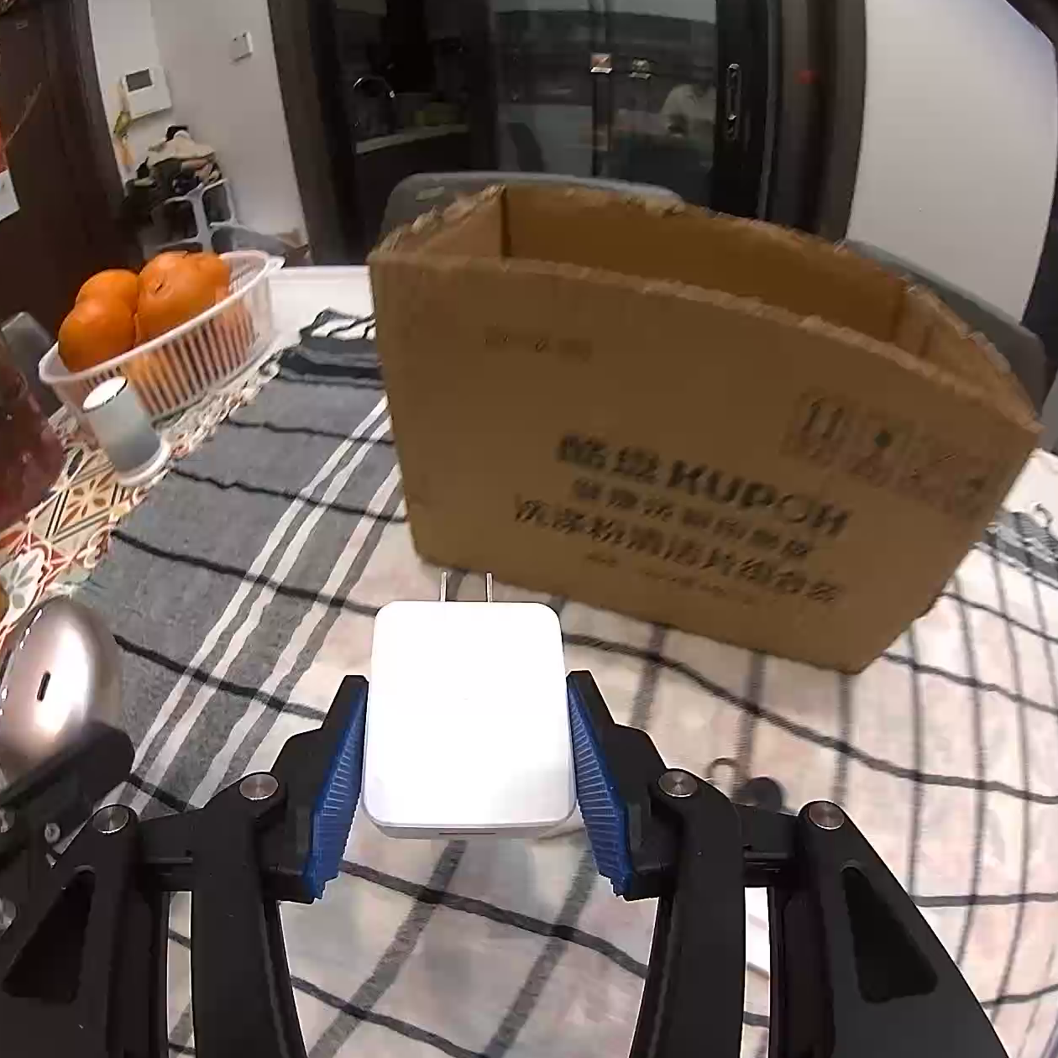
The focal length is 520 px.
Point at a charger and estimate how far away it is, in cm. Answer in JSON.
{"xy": [468, 709], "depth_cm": 10.6}
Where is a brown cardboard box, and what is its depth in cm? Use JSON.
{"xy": [698, 421], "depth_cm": 13.9}
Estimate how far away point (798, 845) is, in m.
0.060
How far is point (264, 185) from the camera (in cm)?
132.2
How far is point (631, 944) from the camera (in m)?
0.140
